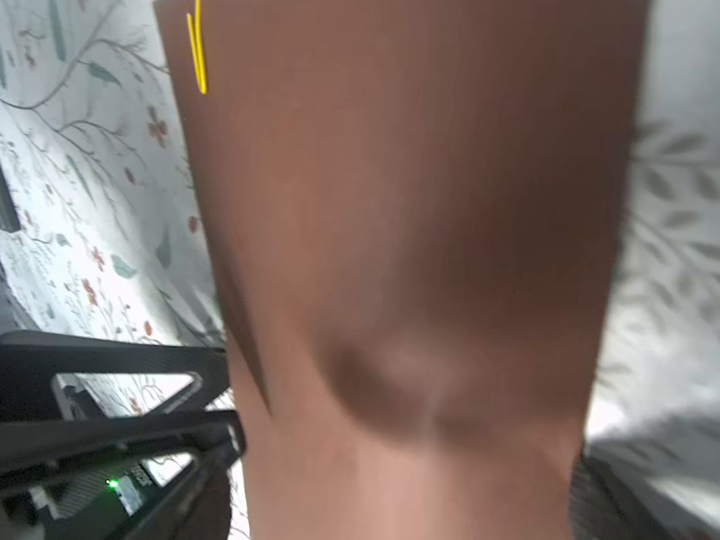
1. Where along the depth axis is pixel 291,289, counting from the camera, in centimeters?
13.9
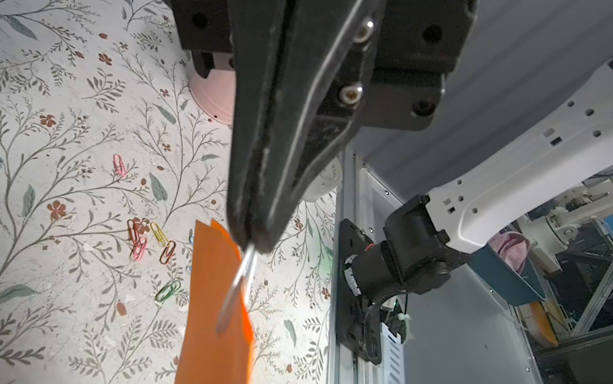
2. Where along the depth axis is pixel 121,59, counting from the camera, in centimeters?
43.3
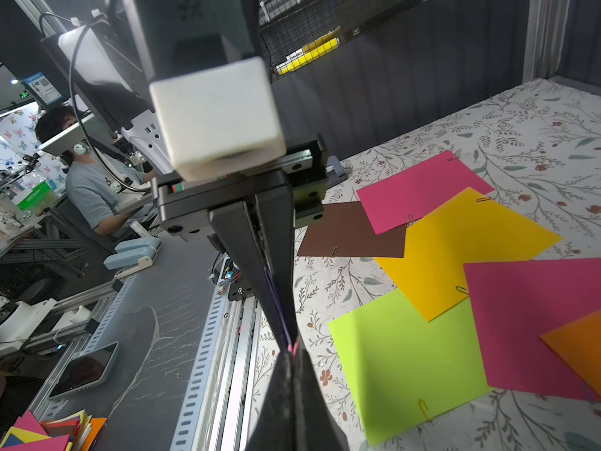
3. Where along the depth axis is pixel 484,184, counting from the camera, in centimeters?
45.2
